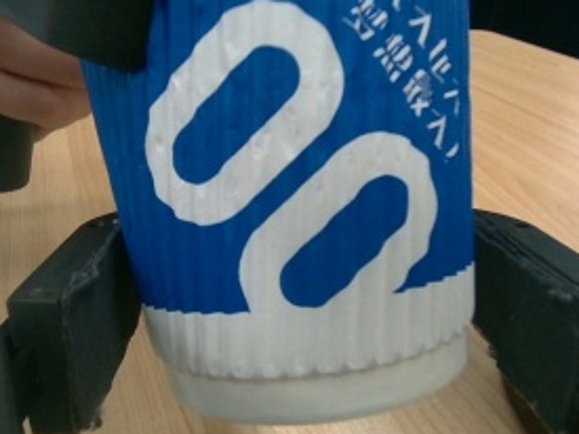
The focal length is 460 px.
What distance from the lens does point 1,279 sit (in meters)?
0.226

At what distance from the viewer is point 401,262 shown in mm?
73

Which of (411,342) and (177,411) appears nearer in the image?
(411,342)

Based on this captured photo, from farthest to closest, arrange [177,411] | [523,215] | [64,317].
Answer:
[523,215]
[177,411]
[64,317]

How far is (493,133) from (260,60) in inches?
13.69

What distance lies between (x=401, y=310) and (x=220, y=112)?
42 millimetres

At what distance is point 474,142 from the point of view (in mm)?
355

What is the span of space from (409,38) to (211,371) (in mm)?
59

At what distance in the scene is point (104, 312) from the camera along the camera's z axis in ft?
0.232

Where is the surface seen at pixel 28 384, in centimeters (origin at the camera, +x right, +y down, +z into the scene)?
(-3.5, 2.2, 5.9)

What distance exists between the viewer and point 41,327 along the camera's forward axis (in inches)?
2.34

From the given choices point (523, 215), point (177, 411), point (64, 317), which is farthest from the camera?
point (523, 215)

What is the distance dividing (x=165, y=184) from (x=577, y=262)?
0.069m

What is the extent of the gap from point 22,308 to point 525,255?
0.261 ft

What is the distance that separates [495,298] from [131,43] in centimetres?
7.5

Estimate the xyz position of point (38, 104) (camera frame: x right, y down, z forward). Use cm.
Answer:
(-7.8, -3.5, 13.7)

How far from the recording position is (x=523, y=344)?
0.261ft

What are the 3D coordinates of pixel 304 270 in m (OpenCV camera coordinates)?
(0.002, 0.008, 0.071)

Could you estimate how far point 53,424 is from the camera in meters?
0.061

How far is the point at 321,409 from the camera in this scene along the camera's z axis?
0.245 ft

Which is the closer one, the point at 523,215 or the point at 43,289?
the point at 43,289

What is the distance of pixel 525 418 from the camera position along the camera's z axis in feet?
0.573

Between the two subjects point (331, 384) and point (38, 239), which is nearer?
point (331, 384)
